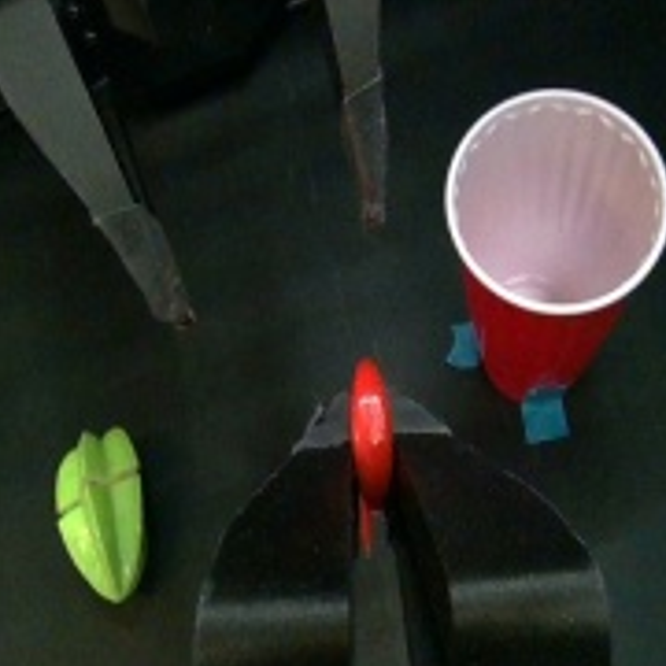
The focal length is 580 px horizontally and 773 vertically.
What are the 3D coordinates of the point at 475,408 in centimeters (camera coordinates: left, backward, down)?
(-8.5, -34.6, 3.4)

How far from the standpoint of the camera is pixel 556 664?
7.1 centimetres

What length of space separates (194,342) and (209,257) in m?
0.06

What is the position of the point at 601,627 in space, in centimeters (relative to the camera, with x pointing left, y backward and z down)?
(-3.4, -7.1, 2.8)

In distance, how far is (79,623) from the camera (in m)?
0.34

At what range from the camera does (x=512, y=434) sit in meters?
0.33

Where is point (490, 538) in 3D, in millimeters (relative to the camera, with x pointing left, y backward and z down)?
(-23, -82, 22)

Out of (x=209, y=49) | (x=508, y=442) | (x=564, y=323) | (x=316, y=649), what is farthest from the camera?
(x=209, y=49)

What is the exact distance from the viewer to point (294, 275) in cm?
41.4

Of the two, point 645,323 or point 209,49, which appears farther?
point 209,49

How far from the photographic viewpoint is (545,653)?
2.80 inches

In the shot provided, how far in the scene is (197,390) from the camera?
0.39 metres

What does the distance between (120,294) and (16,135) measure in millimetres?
208

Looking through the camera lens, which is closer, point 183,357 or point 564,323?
point 564,323

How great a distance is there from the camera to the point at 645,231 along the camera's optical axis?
0.840 feet

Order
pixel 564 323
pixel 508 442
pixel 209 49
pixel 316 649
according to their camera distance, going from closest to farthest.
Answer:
pixel 316 649, pixel 564 323, pixel 508 442, pixel 209 49

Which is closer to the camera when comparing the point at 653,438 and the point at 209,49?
the point at 653,438

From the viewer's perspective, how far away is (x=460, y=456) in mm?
104

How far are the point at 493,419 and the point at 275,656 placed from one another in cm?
28.8

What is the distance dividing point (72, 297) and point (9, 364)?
5.8 centimetres

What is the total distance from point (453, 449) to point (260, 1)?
472 mm

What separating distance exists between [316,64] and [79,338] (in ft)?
0.85

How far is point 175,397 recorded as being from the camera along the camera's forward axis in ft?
1.29
